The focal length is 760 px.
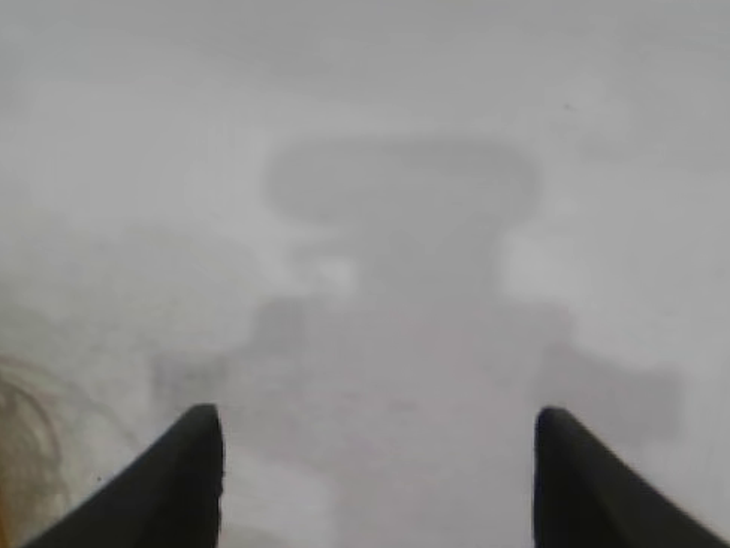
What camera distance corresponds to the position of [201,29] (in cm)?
24.5

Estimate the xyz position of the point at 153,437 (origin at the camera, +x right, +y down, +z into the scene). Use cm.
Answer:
(-6.7, 5.2, 24.6)

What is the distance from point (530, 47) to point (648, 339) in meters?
0.10

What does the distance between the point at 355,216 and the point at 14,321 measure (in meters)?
0.11

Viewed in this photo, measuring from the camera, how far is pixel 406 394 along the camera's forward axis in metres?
0.24

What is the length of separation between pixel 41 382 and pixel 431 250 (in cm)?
13.1

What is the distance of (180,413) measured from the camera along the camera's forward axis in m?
0.24

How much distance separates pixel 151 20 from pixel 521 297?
14.6 cm

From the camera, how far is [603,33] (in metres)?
0.24

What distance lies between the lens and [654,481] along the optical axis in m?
0.23

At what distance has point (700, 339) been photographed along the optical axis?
23.4cm

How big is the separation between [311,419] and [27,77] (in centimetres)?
14.2

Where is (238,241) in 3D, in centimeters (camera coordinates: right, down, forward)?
(-4.0, -1.0, 24.4)

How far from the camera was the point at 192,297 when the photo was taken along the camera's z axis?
0.803 feet

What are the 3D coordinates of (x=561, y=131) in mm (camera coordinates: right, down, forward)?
(61, -45, 237)

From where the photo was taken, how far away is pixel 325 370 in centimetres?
24.2

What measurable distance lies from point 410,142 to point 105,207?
0.10m

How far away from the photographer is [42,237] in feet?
0.81
